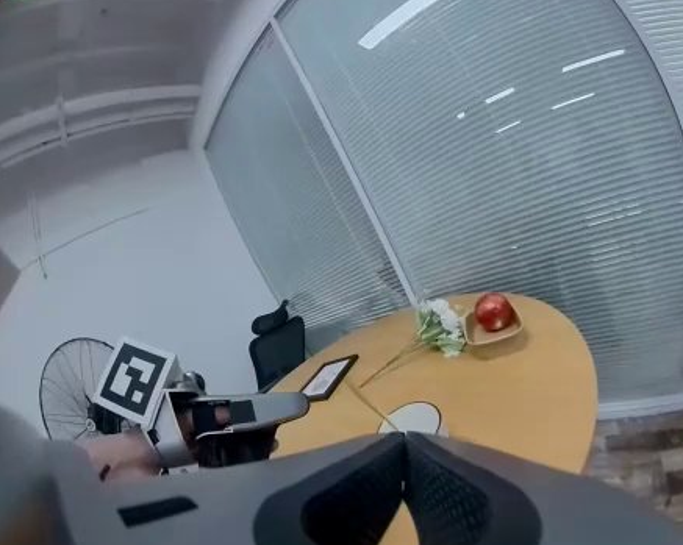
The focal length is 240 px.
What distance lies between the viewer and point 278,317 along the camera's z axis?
151.5 centimetres

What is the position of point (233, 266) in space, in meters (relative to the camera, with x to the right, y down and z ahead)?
(-0.768, -0.059, 1.709)

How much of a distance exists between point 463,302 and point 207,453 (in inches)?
28.86

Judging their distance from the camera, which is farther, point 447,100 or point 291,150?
point 291,150

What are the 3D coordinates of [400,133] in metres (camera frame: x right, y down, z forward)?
(0.188, -0.506, 0.797)

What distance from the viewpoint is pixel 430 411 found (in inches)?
8.29

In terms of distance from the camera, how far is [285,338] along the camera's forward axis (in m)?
1.447

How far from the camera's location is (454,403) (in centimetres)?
30.6

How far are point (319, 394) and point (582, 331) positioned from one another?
0.896 m

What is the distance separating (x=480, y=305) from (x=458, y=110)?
63.5 centimetres

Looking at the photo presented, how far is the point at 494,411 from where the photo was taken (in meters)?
0.243

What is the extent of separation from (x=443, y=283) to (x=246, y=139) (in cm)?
138.4

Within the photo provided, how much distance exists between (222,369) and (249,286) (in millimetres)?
596

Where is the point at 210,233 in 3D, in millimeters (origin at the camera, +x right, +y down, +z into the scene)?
(-943, -296, 1700)

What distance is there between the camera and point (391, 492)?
0.073 m

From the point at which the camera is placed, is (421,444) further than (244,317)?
No

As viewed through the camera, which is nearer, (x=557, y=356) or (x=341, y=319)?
(x=557, y=356)

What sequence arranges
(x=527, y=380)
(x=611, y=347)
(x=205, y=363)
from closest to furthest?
1. (x=527, y=380)
2. (x=611, y=347)
3. (x=205, y=363)

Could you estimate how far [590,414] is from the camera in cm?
14.1

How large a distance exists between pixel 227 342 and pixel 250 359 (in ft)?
0.650

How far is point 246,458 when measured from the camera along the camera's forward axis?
18.2cm

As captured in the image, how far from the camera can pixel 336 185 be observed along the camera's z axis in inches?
41.91

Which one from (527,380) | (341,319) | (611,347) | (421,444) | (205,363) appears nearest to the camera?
(421,444)
